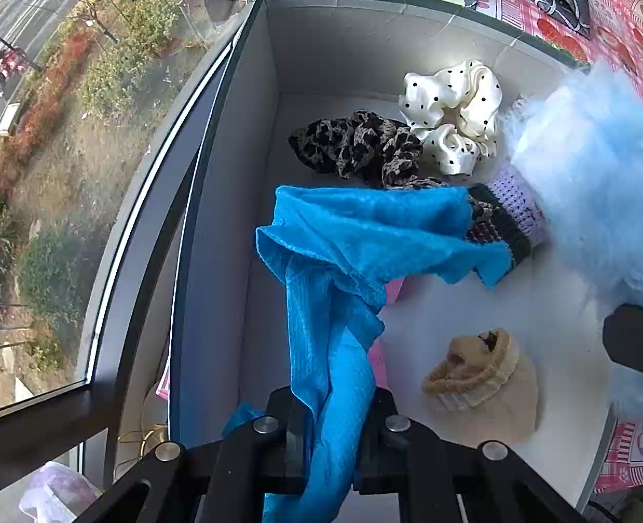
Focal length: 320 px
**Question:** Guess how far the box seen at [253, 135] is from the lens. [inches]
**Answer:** 6.4

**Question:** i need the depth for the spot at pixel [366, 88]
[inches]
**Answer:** 7.8

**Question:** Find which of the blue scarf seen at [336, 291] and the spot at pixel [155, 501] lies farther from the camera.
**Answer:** blue scarf seen at [336, 291]

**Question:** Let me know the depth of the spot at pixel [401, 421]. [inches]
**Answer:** 3.0

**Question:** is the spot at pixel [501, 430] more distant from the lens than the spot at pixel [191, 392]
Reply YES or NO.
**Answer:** YES

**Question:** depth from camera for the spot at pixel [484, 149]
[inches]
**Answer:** 6.9

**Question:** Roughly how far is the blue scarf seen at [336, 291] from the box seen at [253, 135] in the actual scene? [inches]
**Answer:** 4.4

